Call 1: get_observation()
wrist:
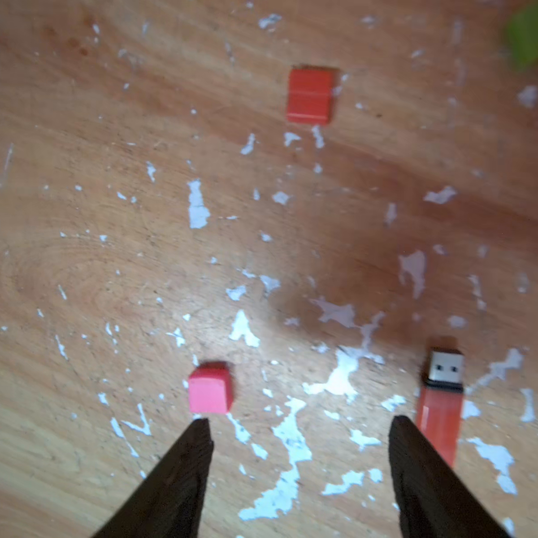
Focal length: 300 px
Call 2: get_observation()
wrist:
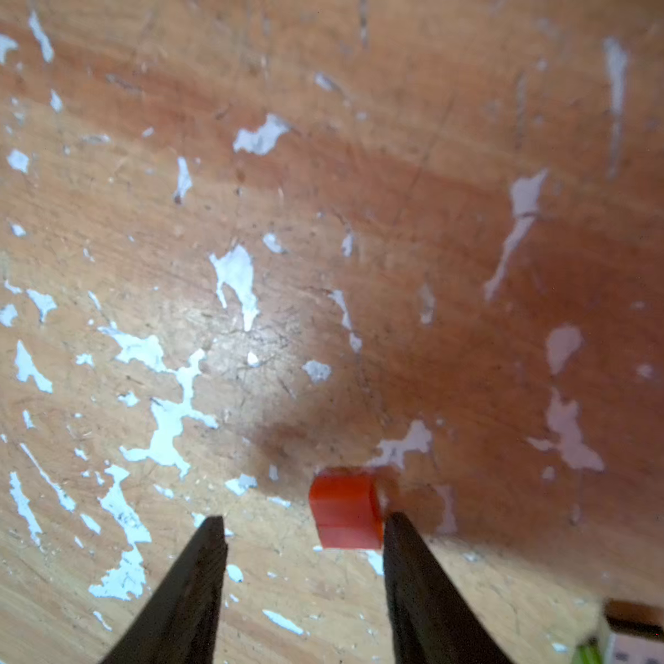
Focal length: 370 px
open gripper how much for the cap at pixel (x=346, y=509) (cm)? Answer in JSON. {"estimate_cm": 1.8}
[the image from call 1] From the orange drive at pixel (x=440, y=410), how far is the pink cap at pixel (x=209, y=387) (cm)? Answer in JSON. {"estimate_cm": 10.1}
